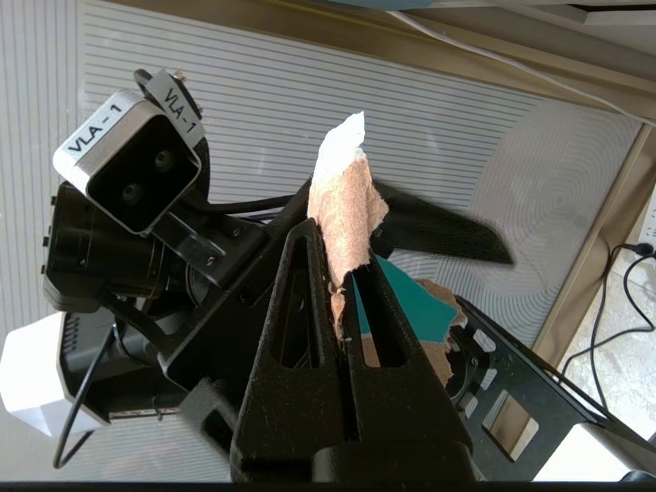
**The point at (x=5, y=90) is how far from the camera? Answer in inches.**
It's roughly 21.1 in from the lens.

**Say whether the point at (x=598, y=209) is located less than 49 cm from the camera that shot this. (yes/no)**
No.

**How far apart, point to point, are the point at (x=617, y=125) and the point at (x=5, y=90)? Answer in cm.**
My estimate is 116.6 cm.

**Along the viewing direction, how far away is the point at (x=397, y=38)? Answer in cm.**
The camera is 68.8 cm from the point at (x=397, y=38).

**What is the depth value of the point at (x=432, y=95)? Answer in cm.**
79.1 cm from the camera.

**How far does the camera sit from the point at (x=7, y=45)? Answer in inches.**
Roughly 20.4 in from the viewpoint.

